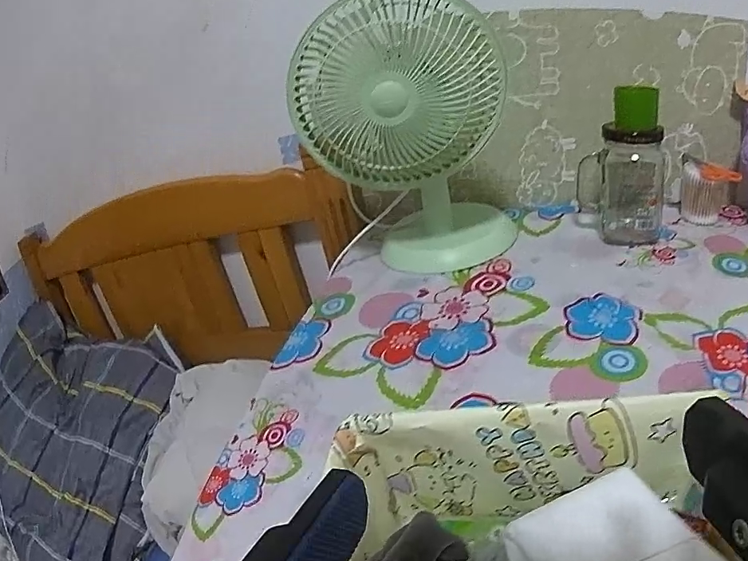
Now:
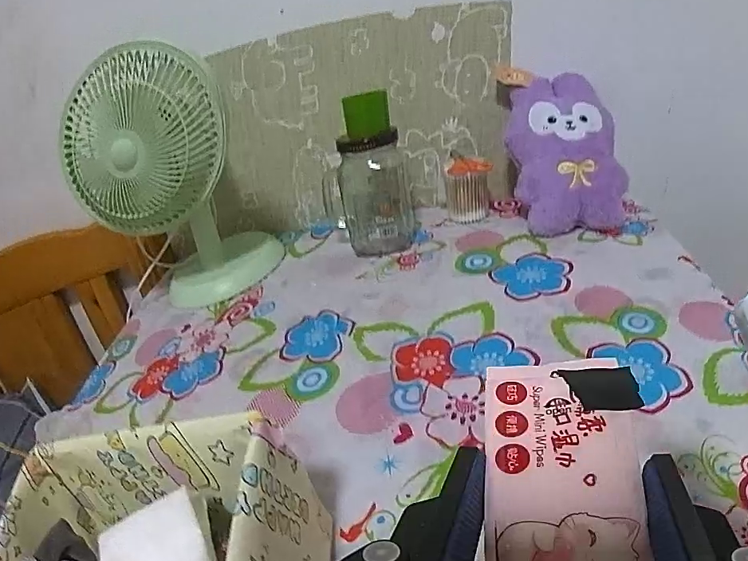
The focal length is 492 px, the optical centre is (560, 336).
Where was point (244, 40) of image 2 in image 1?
[483, 8]
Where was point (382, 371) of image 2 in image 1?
[693, 360]
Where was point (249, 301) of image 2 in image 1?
[498, 274]
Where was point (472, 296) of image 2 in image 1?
[744, 297]
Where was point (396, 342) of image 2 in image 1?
[693, 333]
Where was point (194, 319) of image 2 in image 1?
[430, 285]
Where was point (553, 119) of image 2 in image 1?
out of view
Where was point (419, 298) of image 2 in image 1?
[695, 293]
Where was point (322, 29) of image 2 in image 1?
[570, 14]
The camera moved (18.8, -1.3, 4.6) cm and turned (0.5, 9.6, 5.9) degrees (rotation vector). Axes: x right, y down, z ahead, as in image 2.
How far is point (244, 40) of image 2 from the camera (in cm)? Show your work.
In image 1: (483, 8)
Lens distortion: too large to triangulate
Depth by eye ≈ 45.9 cm
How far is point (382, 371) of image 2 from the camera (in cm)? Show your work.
In image 1: (693, 360)
Lens distortion: too large to triangulate
Depth by eye ≈ 37.7 cm
